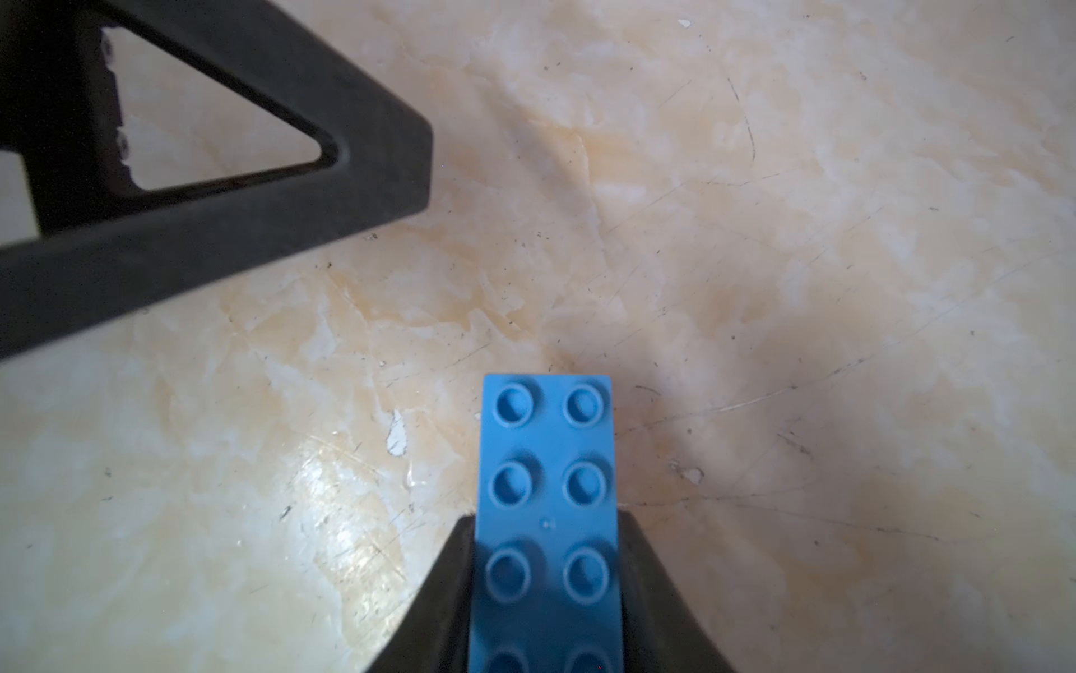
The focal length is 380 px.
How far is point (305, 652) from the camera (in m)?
0.131
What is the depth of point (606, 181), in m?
0.183
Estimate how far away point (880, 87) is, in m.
0.202
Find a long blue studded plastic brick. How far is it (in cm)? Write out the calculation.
Position in the image: (547, 585)
Opposite edges: (476, 523), (616, 523)
Size in pixels = 616 - 476 = 140 px
Real size ~ 3.0 cm
Distance from the camera = focal length * real size / size in pixels = 380 * 3.0 / 140 = 8.1 cm
